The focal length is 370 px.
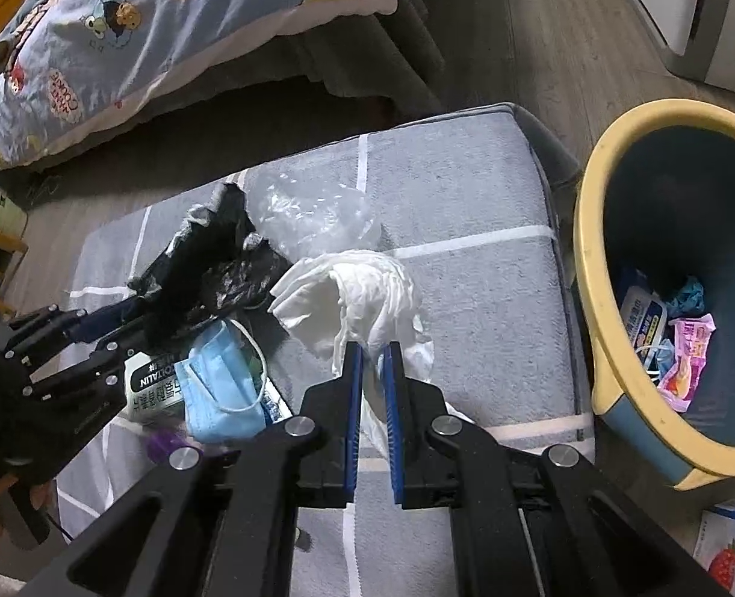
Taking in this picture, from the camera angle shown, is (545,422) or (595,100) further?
(595,100)

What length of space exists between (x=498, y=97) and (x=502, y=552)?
0.652 metres

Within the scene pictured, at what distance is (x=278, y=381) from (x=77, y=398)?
13.2 cm

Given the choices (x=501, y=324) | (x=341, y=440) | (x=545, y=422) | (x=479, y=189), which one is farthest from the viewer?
(x=479, y=189)

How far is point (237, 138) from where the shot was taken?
690 mm

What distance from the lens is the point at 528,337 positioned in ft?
0.645

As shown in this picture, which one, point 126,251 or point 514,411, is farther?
point 126,251

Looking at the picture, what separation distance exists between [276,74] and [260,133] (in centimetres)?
22.4

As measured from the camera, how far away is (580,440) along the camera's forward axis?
0.168 m

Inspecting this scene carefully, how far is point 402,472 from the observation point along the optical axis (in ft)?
0.235

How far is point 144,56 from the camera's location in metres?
0.404

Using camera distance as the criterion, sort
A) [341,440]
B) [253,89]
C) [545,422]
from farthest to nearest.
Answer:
[253,89] > [545,422] > [341,440]

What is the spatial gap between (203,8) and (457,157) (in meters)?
0.361

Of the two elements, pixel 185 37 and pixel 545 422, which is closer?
pixel 545 422

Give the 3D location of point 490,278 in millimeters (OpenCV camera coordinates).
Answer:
(74, -11, 215)

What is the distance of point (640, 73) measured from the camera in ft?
1.525

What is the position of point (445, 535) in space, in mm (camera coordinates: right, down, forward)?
(43, 136, 176)

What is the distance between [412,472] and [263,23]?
0.425 meters

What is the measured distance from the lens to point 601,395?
0.155m

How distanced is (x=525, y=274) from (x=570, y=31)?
28.25 inches

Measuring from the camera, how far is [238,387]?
21.2 cm

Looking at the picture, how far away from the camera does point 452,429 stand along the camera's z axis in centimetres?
7.9

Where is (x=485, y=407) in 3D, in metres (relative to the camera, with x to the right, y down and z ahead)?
(0.065, 0.061, 0.194)
